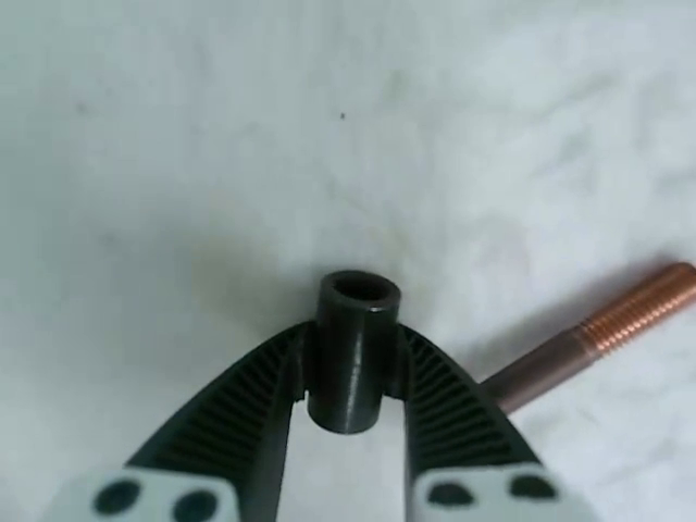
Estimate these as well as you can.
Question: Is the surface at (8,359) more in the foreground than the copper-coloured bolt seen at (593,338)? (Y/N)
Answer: N.

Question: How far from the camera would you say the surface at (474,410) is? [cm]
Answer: Approximately 9.3 cm.

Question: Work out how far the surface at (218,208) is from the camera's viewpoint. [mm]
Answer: Approximately 123 mm.

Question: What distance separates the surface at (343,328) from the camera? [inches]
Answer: Approximately 4.5 in.

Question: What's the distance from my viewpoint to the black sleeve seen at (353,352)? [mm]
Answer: Approximately 117 mm.

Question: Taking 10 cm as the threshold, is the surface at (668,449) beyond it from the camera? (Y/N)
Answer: Y.

